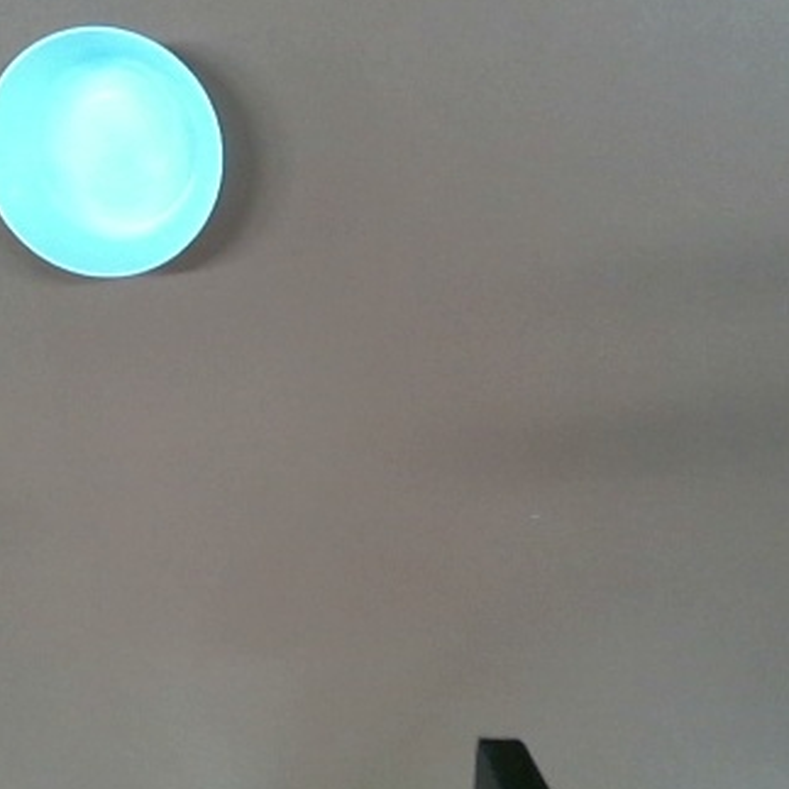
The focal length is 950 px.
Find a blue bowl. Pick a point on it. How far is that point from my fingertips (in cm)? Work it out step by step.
Where the fingertips would meet: at (210, 760), depth ≈ 16.4 cm
Blue bowl: at (98, 152), depth ≈ 50.2 cm
Ahead = object depth − fingertip depth = 50.2 − 16.4 = 33.8 cm
Right of the fingertips ≈ -8.1 cm
Down from the fingertips ≈ -20.0 cm
Straight-line distance = √(ahead² + right² + down²) = √(33.8² + (-8.1)² + (-20.0)²) = 40.1 cm
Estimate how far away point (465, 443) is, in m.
0.556
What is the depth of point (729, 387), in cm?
54.0
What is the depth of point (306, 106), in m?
0.495
